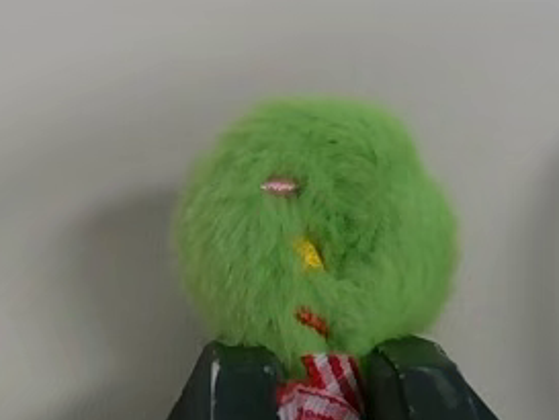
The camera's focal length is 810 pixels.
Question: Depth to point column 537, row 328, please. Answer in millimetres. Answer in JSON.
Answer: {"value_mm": 113}

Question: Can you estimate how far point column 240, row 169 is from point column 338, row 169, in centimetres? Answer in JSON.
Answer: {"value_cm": 1.2}

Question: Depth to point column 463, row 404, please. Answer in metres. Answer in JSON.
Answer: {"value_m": 0.079}

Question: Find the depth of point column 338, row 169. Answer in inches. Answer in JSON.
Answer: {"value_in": 3.9}

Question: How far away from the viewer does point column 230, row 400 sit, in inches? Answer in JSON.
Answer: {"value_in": 3.1}

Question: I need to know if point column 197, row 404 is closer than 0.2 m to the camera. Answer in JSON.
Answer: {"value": true}

